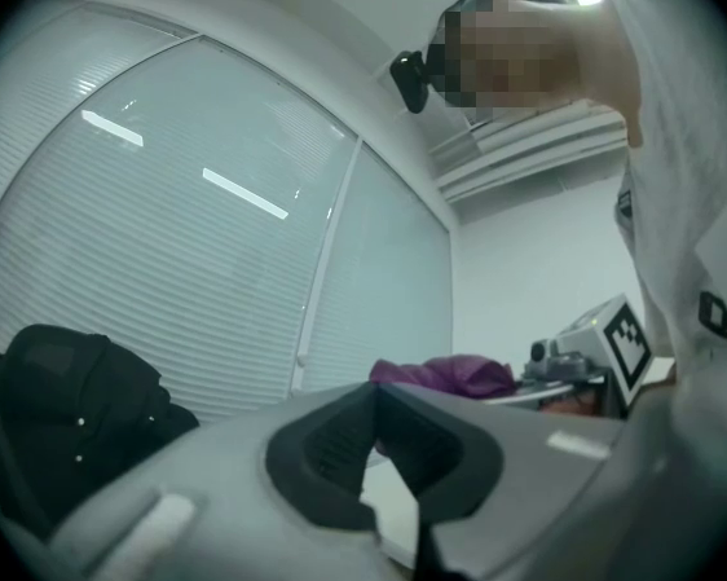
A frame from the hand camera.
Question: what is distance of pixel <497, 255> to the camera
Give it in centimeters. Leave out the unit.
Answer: 147.2

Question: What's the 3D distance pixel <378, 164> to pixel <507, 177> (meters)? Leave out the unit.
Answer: 1.194

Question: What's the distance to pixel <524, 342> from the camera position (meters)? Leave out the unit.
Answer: 1.098

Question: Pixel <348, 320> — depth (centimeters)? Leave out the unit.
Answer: 75.7

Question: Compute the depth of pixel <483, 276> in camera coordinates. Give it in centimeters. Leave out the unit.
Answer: 149.7

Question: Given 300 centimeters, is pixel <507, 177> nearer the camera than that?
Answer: yes

